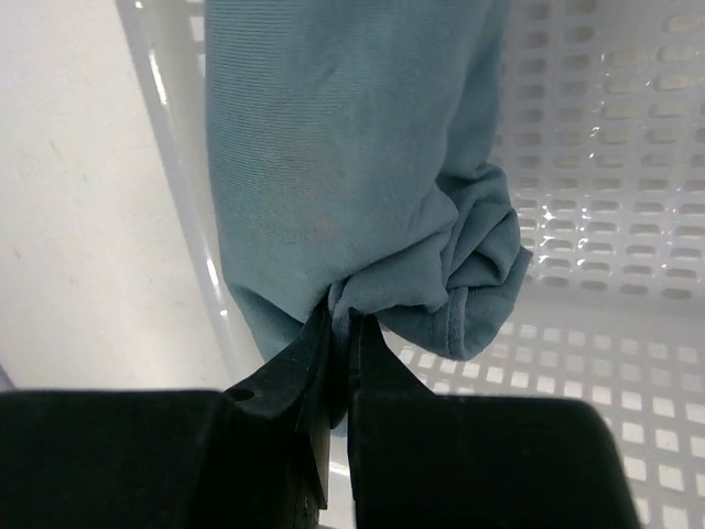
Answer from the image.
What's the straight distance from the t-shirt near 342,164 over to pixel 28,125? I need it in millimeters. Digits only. 337
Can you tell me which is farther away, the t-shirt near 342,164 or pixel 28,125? pixel 28,125
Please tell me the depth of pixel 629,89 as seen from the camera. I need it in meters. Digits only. 0.17
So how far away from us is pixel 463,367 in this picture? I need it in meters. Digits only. 0.26
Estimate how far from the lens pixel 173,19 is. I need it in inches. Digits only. 9
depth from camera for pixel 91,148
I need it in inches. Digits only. 12
